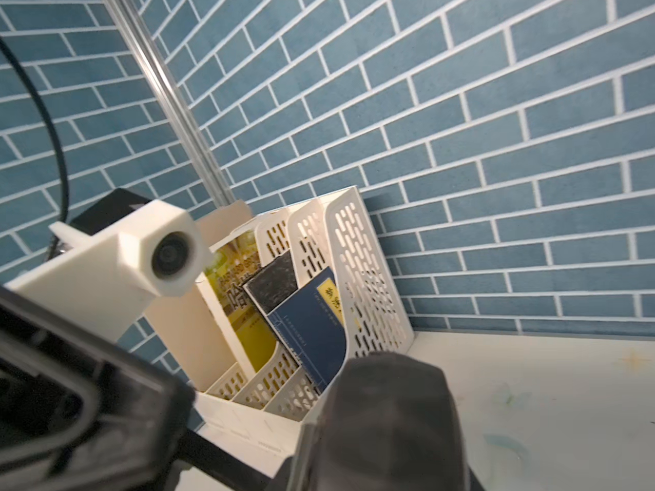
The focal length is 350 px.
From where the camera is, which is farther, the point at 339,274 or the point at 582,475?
the point at 339,274

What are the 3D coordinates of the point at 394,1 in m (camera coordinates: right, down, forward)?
(0.084, -0.272, 0.430)

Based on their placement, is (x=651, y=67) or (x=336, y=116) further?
(x=336, y=116)

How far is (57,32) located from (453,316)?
80.8 centimetres

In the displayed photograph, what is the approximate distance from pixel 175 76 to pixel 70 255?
741mm

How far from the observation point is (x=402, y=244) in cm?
58.8

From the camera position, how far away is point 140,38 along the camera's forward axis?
73.1cm

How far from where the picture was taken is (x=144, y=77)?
2.439 ft

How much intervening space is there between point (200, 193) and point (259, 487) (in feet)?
2.37

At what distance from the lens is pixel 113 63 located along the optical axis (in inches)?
27.89

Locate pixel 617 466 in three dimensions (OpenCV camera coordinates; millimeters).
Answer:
(278, 197, 290)

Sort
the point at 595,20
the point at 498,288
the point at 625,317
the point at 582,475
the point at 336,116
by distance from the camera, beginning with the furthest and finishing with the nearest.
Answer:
the point at 336,116, the point at 498,288, the point at 625,317, the point at 595,20, the point at 582,475

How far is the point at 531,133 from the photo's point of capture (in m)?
0.40

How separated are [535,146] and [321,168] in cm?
34.3

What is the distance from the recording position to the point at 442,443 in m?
0.07

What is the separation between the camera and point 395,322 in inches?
21.96

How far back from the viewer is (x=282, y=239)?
2.002 feet

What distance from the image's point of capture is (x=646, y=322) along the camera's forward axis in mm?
402

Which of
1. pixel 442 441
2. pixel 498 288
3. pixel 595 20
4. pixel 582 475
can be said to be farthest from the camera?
pixel 498 288

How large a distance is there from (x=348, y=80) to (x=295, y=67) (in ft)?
0.32

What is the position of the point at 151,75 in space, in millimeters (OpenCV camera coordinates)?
(-339, -307, 745)

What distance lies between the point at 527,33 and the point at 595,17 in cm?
6.0
